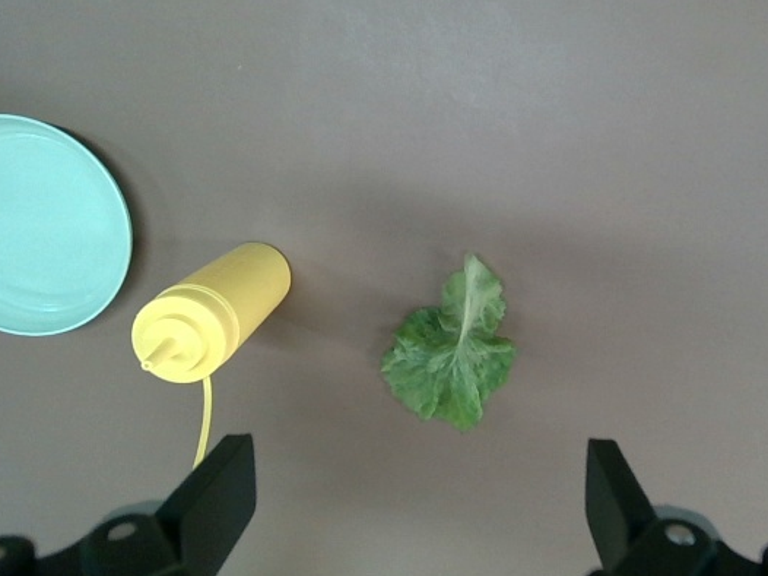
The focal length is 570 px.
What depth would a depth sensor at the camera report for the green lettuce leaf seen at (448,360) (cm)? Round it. The range from the camera to the green lettuce leaf seen at (448,360) is 53 centimeters.
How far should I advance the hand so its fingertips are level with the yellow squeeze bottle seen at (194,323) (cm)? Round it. The along-axis distance from the fingertips to the yellow squeeze bottle seen at (194,323) works out to 20 centimeters.
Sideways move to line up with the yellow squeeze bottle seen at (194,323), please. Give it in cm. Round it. Compared with the fingertips, the yellow squeeze bottle seen at (194,323) sits off to the side by 16 centimeters left.
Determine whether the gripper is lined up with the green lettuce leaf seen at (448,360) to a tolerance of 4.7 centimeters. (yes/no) No.
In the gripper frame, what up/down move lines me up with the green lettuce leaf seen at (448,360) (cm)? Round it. The gripper's vertical error to the green lettuce leaf seen at (448,360), expressed in its own frame, is 9 centimeters down.
